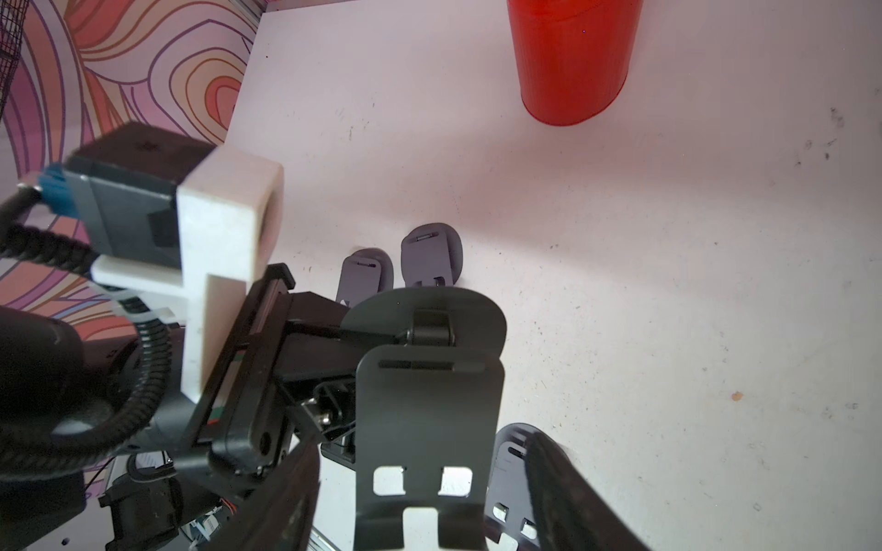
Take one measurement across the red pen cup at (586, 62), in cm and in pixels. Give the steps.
Real size ≈ 10.7 cm
Endpoints: (516, 62), (629, 62)
Apparent size = 629 − 516 = 113 px
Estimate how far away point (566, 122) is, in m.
0.34
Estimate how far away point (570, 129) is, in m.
0.34
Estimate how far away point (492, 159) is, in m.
0.37
